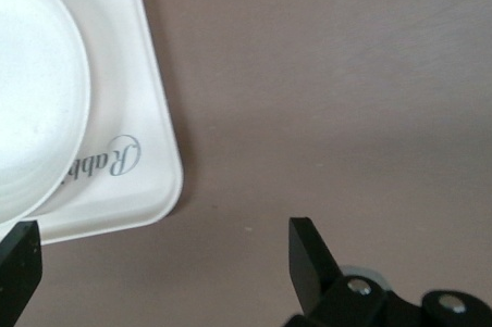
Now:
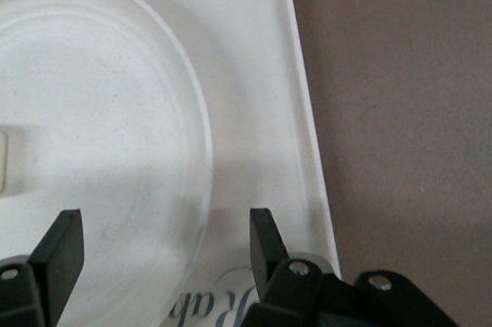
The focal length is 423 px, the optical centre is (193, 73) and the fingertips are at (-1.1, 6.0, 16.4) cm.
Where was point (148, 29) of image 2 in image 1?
out of view
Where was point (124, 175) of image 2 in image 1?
[43, 91]
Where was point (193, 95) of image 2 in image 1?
[75, 37]
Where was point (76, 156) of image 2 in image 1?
[10, 84]
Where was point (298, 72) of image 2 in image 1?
[140, 11]
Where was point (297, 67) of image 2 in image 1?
[140, 9]
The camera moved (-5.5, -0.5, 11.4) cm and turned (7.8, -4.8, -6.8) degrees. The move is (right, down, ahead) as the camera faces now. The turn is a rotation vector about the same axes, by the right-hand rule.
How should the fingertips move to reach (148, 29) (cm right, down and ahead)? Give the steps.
Match in image 1: out of view, so can't triangulate
Estimated depth ≈ 20.9 cm
Right of the camera = (x − centre x) × depth ÷ focal length = (148 − 193) × 20.9 ÷ 423 = -2.2 cm
Down from the camera = (y − centre y) × depth ÷ focal length = (29 − 73) × 20.9 ÷ 423 = -2.2 cm
From the fingertips = (right, down, depth) − fingertips = (-2.2, -2.2, 20.9) − (-1.1, 6.0, 16.4) = (-1.1, -8.2, 4.5) cm
Between the fingers? no
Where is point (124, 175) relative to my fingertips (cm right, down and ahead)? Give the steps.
Match in image 1: (43, 91)
Lens distortion: small
Without the rotation = (43, 91) rotated by (-7.8, 4.8, 6.8) degrees = (76, 132)
Shift in x = 76 − 124 = -48 px
Pixels from centre = 76 − 193 = -117 px
Depth = (focal length × move right − pixels from centre × move ahead) ÷ shift = (423 × (-5.5) − (-117) × 11.4) ÷ (-48) = (-2326.5 − (-1333.8)) ÷ (-48) = -992.7 ÷ (-48) = 20.7 cm
Right of the camera = (x − centre x) × depth ÷ focal length = (124 − 193) × 20.7 ÷ 423 = -3.4 cm
Down from the camera = (y − centre y) × depth ÷ focal length = (175 − 73) × 20.7 ÷ 423 = 5.0 cm
From the fingertips = (right, down, depth) − fingertips = (-3.4, 5.0, 20.7) − (-1.1, 6.0, 16.4) = (-2.3, -1.0, 4.3) cm
Between the fingers? no
